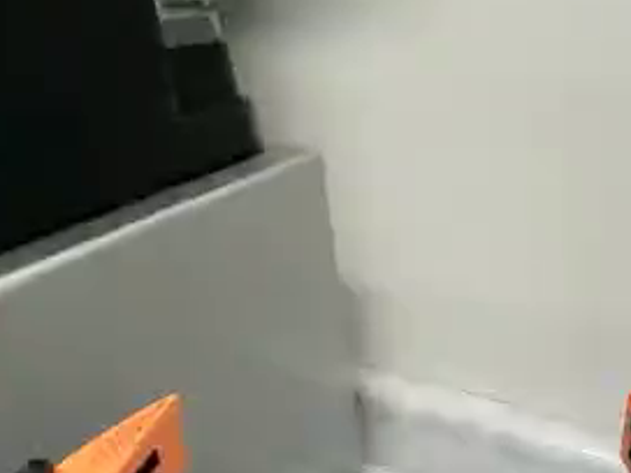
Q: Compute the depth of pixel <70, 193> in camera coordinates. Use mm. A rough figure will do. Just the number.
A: 280
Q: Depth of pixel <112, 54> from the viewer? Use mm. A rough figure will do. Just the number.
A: 290
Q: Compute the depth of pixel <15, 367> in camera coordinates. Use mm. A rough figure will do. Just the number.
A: 239
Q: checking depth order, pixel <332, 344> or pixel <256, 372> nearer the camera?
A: pixel <256, 372>
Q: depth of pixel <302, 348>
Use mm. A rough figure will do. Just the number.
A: 383
